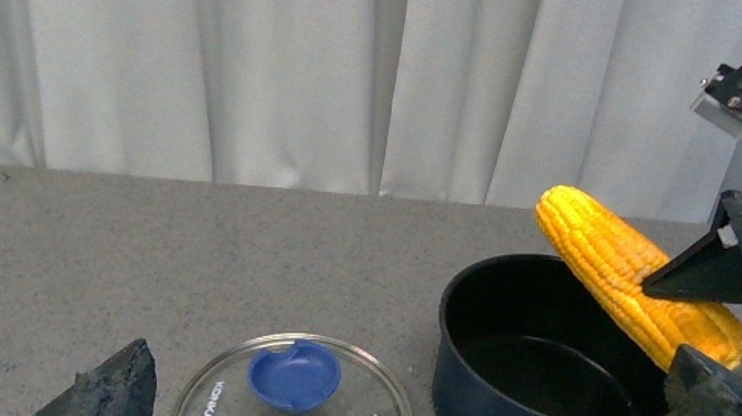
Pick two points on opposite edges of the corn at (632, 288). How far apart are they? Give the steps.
Physical size ≈ 4.7 cm
Opposite edges: (609, 314), (664, 253)
Apparent size = √((664 - 609)² + (314 - 253)²) = 82 px
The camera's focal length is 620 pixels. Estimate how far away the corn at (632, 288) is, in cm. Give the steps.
Depth = focal length × physical size / apparent size = 620 × 4.7 / 82 = 35.5 cm
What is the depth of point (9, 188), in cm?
68.6
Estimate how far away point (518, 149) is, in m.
0.67
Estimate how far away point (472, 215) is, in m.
0.69
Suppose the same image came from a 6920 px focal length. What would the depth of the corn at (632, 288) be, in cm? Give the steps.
Depth = focal length × physical size / apparent size = 6920 × 4.7 / 82 = 396.6 cm
